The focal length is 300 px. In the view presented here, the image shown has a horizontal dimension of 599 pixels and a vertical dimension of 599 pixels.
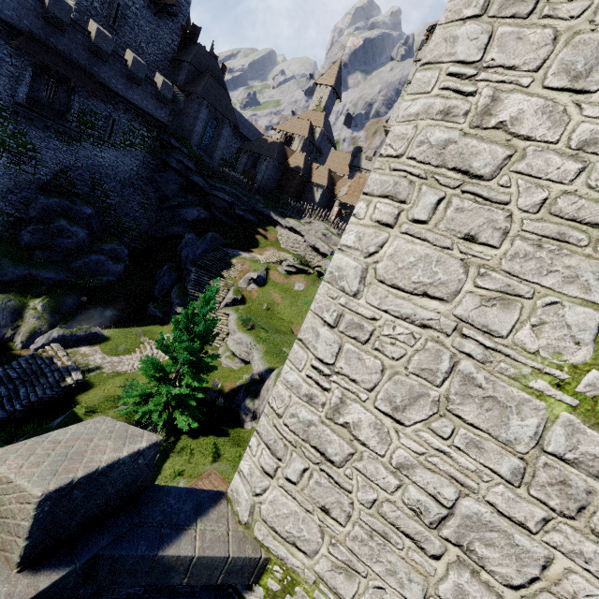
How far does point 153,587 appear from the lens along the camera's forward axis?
3.98 m

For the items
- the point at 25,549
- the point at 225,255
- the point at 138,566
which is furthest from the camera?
the point at 225,255

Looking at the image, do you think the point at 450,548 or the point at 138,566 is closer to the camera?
the point at 450,548

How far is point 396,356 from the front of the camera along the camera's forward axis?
340cm

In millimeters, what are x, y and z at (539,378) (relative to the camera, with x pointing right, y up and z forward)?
(2262, -745, 2822)

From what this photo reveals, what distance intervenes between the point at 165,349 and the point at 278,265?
795 inches

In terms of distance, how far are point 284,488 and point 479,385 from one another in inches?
110

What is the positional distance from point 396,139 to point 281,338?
63.2 ft

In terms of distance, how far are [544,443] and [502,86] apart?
3485 millimetres

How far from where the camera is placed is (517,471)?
2.89 metres

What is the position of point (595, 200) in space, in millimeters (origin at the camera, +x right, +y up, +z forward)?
(2637, 879, 2666)

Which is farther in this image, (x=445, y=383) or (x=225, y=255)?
(x=225, y=255)

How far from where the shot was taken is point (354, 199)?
43156 mm

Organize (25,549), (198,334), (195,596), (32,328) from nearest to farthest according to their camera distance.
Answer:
(25,549)
(195,596)
(198,334)
(32,328)

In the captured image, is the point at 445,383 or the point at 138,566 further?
the point at 138,566

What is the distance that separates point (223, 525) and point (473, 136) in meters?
5.75

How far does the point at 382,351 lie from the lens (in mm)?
3469

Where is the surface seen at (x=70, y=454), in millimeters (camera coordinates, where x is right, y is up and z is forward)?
(-2594, -1756, 3395)

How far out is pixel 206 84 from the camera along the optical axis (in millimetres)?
33688

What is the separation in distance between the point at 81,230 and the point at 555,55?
31464 millimetres

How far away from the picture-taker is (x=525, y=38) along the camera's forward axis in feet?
9.56

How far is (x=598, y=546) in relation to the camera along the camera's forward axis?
8.60 feet

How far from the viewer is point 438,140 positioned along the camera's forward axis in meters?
3.24
